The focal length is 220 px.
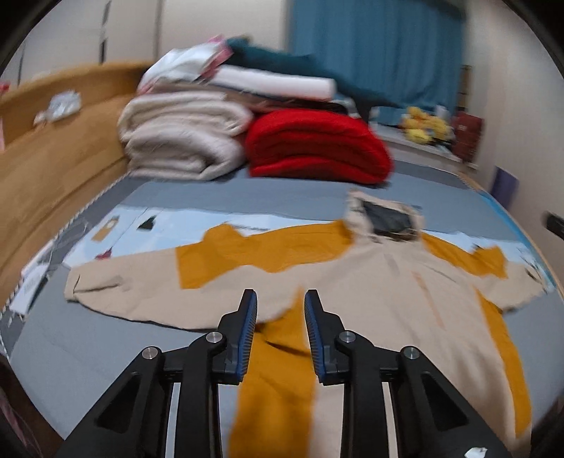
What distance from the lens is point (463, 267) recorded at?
433mm

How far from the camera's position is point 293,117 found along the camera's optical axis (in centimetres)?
64.9

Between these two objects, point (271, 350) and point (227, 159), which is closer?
point (271, 350)

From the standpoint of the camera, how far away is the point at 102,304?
31.2 centimetres

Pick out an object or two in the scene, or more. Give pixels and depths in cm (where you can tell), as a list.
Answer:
- beige hooded jacket (387, 292): 37.6 cm
- grey bed (88, 352)

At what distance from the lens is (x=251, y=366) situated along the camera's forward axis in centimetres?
26.1

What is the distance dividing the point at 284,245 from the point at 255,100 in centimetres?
59.7

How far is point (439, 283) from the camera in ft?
1.309

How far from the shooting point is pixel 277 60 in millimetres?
684

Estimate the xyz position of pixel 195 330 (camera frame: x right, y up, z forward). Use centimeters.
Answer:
(-14.2, -15.0, 31.5)

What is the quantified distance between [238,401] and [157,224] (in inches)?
19.69

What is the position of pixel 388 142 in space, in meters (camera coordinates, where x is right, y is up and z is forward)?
(0.650, 0.591, 1.104)

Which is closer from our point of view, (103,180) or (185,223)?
(185,223)

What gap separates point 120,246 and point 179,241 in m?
0.177

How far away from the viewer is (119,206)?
608 mm

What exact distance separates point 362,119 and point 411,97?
1.205 meters

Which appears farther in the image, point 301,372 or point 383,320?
point 383,320

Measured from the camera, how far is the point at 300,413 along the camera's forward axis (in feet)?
0.692
